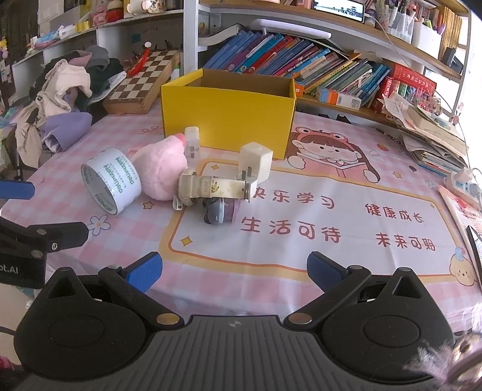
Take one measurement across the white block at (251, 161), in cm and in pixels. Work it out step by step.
Physical size ≈ 5.1 cm
Opposite edges: (238, 159), (271, 166)
Apparent size = √((271 − 238)² + (166 − 159)²) = 34 px
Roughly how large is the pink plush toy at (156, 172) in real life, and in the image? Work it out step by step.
Physical size ≈ 6.4 cm
Opposite edges: (139, 178), (186, 162)
Apparent size = √((186 − 139)² + (178 − 162)²) = 50 px
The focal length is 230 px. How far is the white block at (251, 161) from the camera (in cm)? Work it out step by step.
Depth = focal length × physical size / apparent size = 230 × 5.1 / 34 = 34.5 cm
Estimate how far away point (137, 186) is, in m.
0.268
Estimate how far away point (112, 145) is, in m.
0.424
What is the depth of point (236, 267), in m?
0.237
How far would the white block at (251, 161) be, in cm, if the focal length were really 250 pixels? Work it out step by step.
Depth = focal length × physical size / apparent size = 250 × 5.1 / 34 = 37.5 cm
